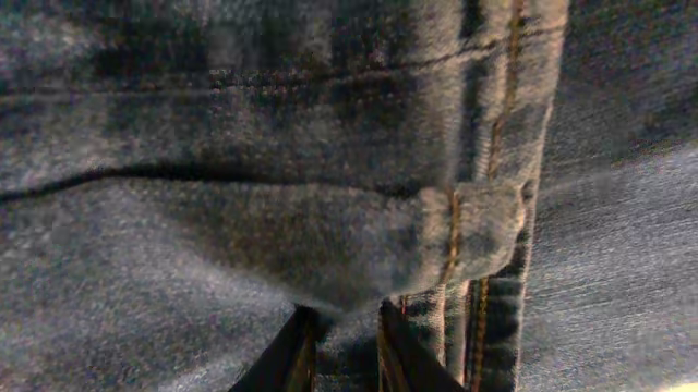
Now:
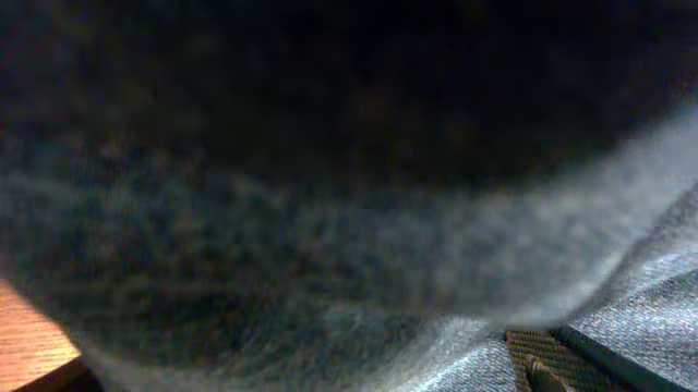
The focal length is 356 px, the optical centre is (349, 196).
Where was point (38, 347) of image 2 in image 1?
out of view
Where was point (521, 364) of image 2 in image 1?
on the gripper
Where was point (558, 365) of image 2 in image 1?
on the gripper
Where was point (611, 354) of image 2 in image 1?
on the gripper
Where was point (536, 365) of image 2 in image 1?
on the gripper
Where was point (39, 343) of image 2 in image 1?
out of view
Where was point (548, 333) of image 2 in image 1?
on the gripper
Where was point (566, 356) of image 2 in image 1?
on the gripper
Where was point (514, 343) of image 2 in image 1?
on the gripper
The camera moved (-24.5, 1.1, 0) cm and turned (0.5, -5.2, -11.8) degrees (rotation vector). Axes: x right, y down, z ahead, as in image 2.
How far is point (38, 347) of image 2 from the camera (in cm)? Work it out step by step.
Same point in image 1: out of view, so can't triangulate
Depth by eye ≈ 10.3 cm
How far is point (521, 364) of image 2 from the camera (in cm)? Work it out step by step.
Same point in image 1: it moves with the camera, so can't triangulate
Depth by eye ≈ 8.9 cm
